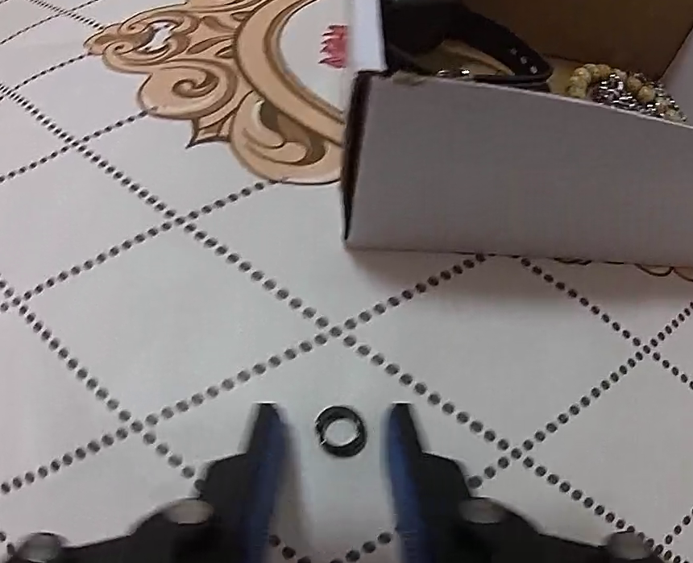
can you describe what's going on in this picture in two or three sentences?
a gripper with dark, blurry fingers is poised around a small dark ring lying on a white surface with a dotted diamond pattern. near the top right there's an open white box with a black strap and some beaded jewelry inside. a tan, ornate scroll design is printed on the surface behind it.
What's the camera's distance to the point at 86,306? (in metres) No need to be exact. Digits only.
0.14
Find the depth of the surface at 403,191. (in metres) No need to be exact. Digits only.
0.13
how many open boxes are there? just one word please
one
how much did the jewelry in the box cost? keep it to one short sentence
i can't tell the price from a photo.
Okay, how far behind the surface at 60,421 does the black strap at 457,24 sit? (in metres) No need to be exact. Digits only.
0.06
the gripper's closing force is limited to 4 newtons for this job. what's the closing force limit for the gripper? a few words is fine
4 newtons
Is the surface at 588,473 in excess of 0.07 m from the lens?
Yes.
